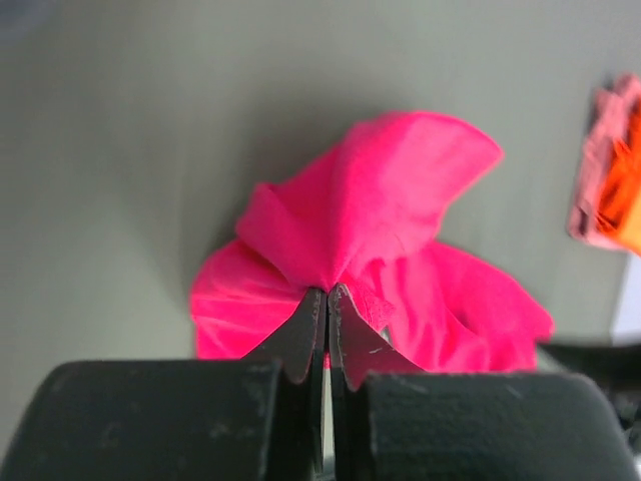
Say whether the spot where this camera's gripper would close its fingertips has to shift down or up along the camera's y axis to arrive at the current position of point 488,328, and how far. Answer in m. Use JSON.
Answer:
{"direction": "down", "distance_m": 0.077}

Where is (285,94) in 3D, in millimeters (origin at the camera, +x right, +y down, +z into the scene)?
(-29, -108, 289)

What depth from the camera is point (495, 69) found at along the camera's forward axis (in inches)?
15.91

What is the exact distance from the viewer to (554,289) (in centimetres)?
55.3

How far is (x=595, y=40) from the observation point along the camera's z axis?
0.494 m

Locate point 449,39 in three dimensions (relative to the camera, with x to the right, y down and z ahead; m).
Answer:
(0.116, -0.189, 0.364)

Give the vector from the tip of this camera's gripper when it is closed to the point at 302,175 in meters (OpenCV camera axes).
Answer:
(-0.018, -0.069, 0.149)

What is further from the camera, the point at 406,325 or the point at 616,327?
the point at 616,327

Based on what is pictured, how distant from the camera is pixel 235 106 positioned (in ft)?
0.889

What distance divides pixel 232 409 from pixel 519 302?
0.510 m

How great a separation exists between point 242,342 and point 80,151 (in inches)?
6.28

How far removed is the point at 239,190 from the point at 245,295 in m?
0.078

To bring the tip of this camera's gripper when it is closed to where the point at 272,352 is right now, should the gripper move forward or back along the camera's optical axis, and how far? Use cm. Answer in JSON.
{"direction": "back", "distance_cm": 6.7}

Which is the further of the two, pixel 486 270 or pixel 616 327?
pixel 616 327

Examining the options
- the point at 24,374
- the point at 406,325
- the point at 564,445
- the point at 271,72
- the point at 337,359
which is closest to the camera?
the point at 564,445

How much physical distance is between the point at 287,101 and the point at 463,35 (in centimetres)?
20.3

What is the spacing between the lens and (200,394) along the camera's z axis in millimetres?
33

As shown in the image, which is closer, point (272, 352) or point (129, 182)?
point (272, 352)

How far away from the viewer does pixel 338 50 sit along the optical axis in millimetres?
305

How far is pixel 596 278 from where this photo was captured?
61.6cm

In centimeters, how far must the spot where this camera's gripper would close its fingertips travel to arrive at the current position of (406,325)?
24.7

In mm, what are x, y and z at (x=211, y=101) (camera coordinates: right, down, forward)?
(-76, -94, 262)

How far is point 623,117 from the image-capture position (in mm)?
516

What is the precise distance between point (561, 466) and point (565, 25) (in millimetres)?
570

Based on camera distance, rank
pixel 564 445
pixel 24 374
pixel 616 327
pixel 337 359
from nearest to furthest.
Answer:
pixel 564 445 < pixel 337 359 < pixel 24 374 < pixel 616 327

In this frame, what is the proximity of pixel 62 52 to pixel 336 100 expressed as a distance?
0.182 metres

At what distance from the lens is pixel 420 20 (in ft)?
1.123
